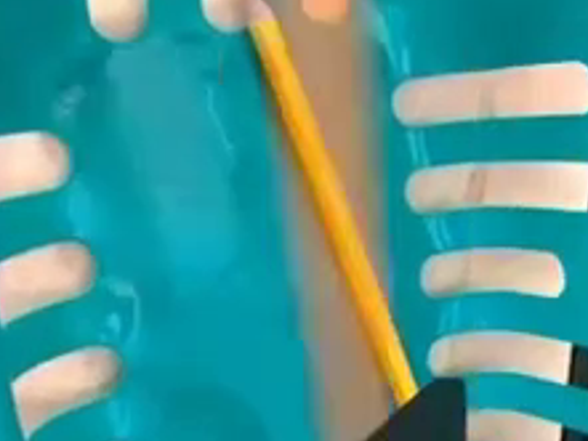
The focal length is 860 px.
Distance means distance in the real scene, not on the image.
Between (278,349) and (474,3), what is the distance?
108 mm

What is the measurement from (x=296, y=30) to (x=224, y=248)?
0.061 metres

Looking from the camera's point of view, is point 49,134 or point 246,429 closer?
point 49,134

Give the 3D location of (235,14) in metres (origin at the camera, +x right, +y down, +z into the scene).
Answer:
(-0.014, -0.052, 0.230)

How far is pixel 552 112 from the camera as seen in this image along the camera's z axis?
22.3 centimetres

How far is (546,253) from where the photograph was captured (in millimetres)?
238

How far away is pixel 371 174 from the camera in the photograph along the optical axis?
0.250 m

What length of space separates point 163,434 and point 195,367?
1.9 cm

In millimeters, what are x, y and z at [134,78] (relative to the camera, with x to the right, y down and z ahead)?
(-37, -34, 225)

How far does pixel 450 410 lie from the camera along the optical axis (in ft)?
0.303

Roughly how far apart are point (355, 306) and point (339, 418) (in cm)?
3.4

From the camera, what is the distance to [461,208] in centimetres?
25.0

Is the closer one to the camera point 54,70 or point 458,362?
point 54,70

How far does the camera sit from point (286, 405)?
25.0 cm

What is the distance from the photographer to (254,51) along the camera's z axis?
23.4 cm

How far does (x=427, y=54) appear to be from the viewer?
0.240 meters

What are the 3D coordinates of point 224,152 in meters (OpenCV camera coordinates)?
(-0.017, -0.017, 0.235)

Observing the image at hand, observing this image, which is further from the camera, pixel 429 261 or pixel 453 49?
pixel 429 261

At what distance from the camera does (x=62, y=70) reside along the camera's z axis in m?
0.218
